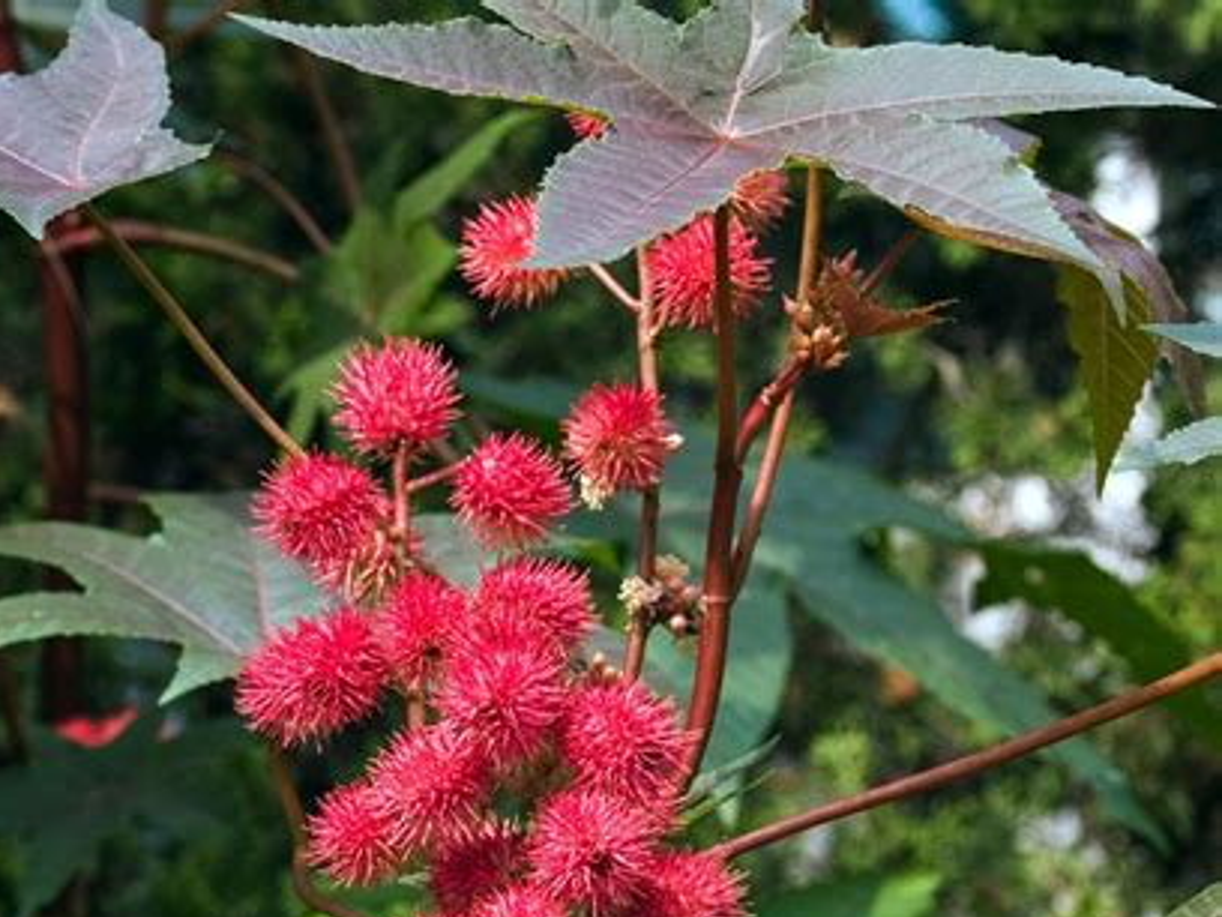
Range to the branching stem at <193, 334> (cm)? Format: JSON
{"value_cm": 75.7}
What's the z-distance of the cluster of red seed pod at <495, 801> from the camera (cm)? Format: JSON
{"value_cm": 77.0}
